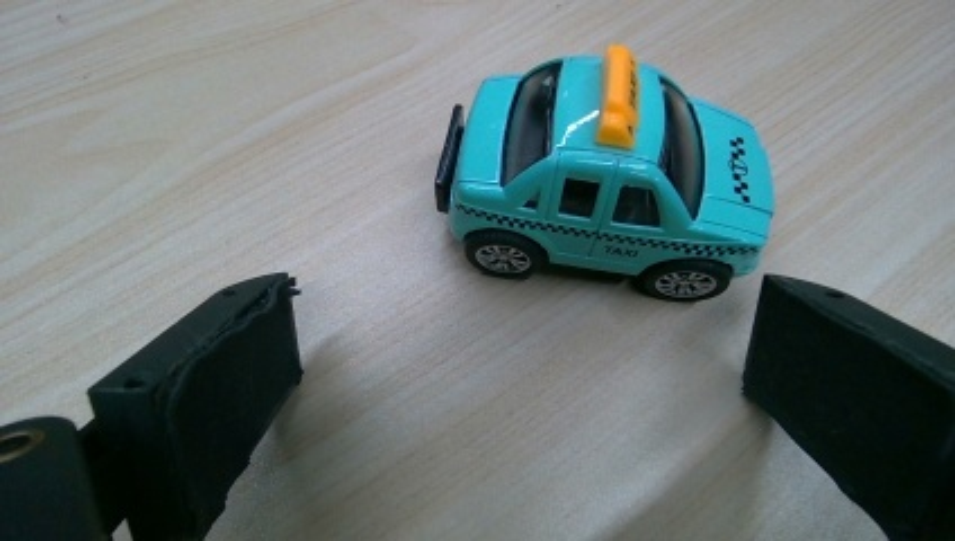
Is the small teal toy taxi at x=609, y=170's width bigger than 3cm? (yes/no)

Yes.

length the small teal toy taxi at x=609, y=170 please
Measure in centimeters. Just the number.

6.7

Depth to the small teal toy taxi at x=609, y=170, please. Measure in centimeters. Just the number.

8.6

